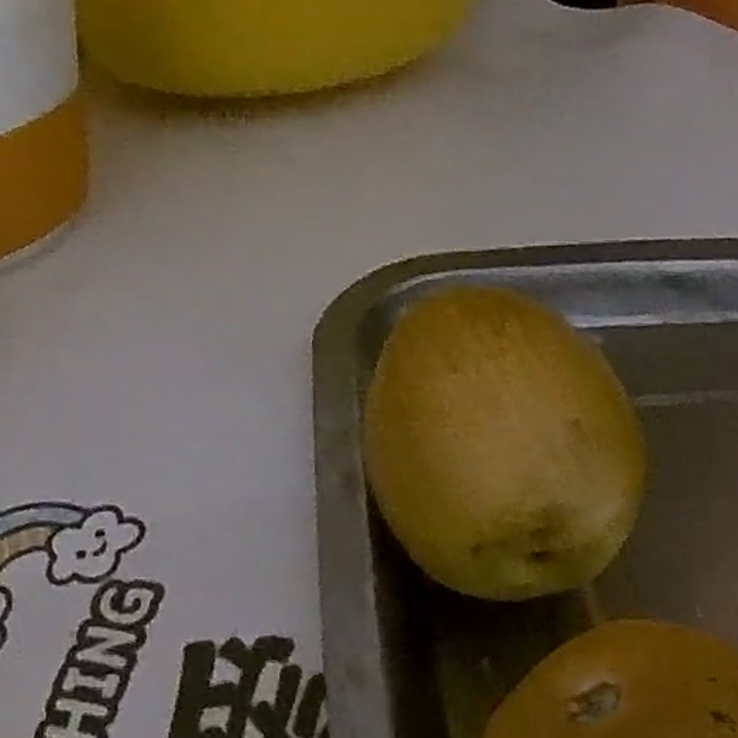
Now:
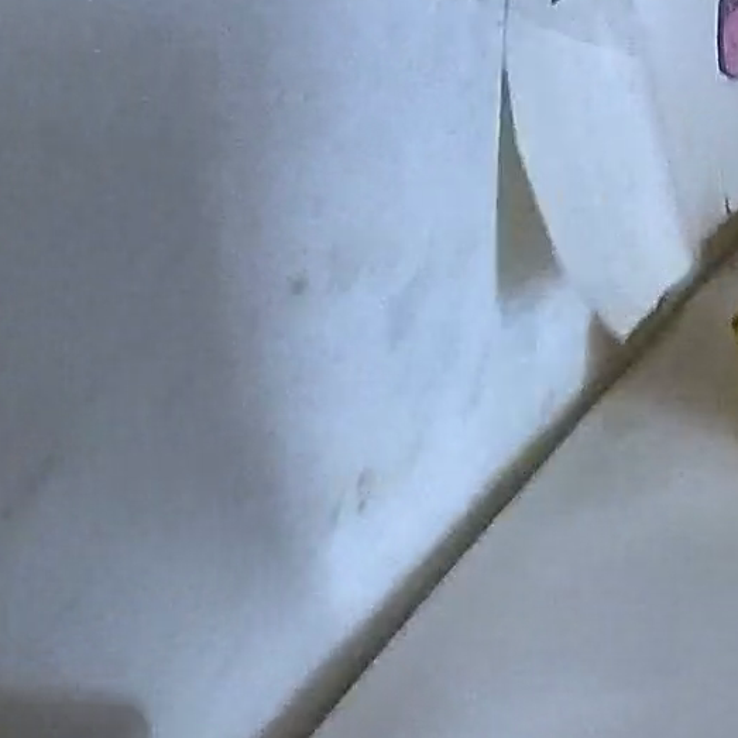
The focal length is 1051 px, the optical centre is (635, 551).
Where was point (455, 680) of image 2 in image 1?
out of view
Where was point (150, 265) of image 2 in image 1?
out of view
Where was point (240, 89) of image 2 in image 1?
out of view
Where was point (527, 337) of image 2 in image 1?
out of view
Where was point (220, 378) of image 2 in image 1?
out of view
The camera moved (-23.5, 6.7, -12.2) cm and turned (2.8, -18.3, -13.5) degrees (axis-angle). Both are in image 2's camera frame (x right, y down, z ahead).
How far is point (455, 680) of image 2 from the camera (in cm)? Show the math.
In image 1: out of view, so can't triangulate
Depth ≈ 21.4 cm
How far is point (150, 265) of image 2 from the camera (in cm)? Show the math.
In image 1: out of view, so can't triangulate
Depth ≈ 12.5 cm
